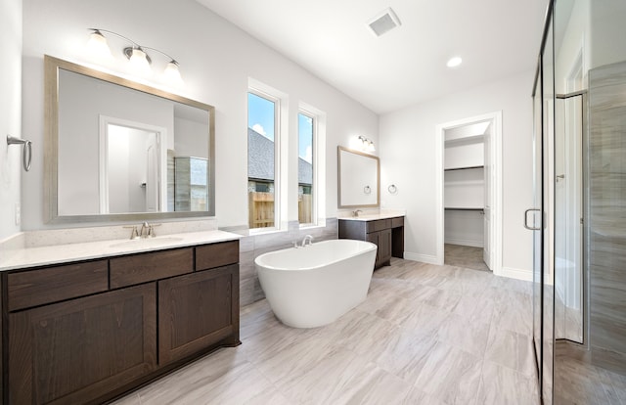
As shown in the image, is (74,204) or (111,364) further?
(74,204)

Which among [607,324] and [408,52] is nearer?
[607,324]

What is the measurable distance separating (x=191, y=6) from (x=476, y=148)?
5587mm

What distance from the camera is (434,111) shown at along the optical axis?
3916 millimetres

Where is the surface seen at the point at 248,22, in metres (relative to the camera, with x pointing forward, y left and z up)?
(2.29, 0.65, 1.81)

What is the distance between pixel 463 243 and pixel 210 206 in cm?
578

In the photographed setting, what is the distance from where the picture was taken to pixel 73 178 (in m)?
1.50

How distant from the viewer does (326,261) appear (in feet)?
9.69

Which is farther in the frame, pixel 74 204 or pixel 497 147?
pixel 497 147

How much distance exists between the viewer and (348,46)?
2.61 m

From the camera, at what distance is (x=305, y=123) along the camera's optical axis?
3373 millimetres

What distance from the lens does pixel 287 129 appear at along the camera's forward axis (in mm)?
2865

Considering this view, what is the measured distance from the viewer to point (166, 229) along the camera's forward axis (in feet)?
6.09

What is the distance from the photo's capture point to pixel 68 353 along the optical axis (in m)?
1.10

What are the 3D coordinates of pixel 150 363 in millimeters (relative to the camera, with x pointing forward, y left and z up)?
(1333, 955, -943)

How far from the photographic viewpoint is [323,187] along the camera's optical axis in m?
3.42

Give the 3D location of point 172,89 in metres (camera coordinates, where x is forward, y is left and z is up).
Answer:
(1.92, 1.19, 0.96)

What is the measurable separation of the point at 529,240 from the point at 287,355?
3511 millimetres

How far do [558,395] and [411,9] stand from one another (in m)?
2.91

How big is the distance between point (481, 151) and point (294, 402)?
5.70 m

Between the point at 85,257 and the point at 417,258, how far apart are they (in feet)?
14.1

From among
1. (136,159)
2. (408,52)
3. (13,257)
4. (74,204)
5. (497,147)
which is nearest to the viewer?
(13,257)

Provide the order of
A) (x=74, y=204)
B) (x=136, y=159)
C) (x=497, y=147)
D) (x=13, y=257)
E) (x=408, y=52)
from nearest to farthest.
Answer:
(x=13, y=257) → (x=74, y=204) → (x=136, y=159) → (x=408, y=52) → (x=497, y=147)
